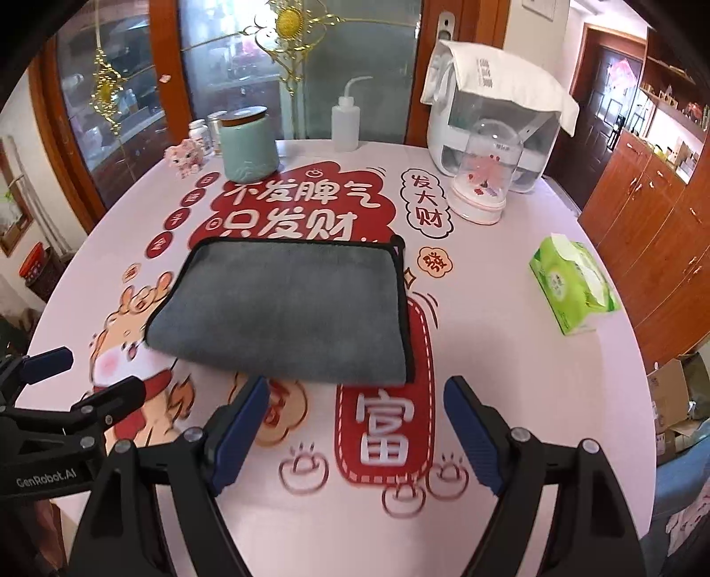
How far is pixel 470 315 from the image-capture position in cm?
30.8

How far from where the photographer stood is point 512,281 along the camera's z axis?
345 millimetres

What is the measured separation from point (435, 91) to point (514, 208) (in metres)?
0.278

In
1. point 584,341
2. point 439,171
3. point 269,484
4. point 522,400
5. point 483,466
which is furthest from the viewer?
point 439,171

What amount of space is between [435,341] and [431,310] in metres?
0.041

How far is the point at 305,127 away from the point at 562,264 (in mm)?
675

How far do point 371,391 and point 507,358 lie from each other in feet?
0.541

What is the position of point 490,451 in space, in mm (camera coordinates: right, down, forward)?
(45, 49, 73)

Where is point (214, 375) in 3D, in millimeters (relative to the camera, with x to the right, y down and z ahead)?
(-149, 75, 253)

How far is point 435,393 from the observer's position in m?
0.254

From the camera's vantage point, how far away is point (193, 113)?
524 millimetres

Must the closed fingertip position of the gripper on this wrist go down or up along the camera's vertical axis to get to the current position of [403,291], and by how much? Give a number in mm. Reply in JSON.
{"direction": "up", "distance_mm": 51}

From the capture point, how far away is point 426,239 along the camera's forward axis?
0.383 meters

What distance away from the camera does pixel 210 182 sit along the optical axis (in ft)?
1.552

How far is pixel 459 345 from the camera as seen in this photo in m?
0.286

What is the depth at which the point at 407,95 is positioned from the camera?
0.517 metres

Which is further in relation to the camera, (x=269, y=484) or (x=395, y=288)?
(x=395, y=288)

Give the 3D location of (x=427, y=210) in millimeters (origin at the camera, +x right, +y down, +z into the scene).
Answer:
(121, -159, 425)

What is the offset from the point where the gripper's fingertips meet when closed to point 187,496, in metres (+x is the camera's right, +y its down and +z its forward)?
(-0.047, 0.016, -0.080)

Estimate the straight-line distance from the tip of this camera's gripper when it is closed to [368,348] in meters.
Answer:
0.128

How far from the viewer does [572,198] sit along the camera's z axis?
6.603 feet

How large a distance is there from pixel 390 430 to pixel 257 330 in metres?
0.165

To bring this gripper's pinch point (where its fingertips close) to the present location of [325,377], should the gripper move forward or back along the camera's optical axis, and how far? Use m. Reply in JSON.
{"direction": "forward", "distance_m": 0.117}

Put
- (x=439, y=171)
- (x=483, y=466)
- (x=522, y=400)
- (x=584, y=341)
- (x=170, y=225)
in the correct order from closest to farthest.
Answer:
(x=483, y=466) < (x=522, y=400) < (x=584, y=341) < (x=170, y=225) < (x=439, y=171)

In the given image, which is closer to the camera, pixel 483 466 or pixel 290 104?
pixel 483 466

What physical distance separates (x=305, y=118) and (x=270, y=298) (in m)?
0.568

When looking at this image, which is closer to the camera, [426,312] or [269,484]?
[269,484]
